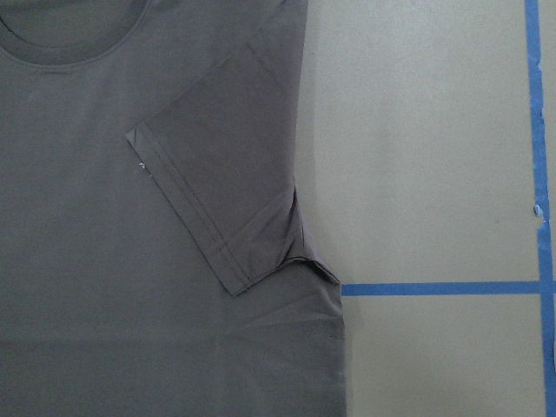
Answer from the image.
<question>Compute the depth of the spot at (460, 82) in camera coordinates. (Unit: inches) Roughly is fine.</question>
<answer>About 13 in from the camera.</answer>
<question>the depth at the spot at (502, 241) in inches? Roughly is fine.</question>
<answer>It's about 12 in away.</answer>
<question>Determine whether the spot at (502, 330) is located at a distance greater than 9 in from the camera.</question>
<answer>Yes</answer>
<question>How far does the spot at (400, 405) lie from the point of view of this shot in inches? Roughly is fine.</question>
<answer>Approximately 13 in.</answer>
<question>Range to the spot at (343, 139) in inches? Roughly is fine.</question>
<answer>13 in or so.</answer>
